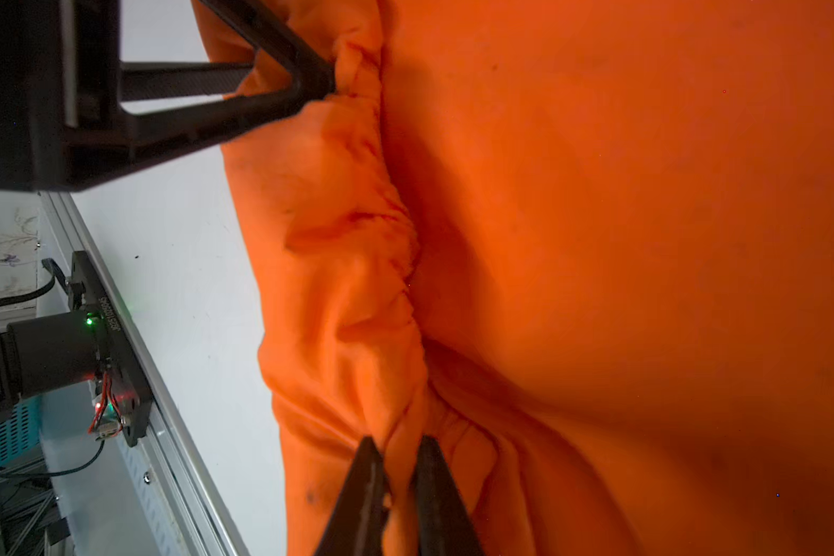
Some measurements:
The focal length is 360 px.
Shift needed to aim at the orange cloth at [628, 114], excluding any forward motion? Right: 2.2 inches / up: 3.1 inches
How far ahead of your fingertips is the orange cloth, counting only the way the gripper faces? Roughly 1.0 inches
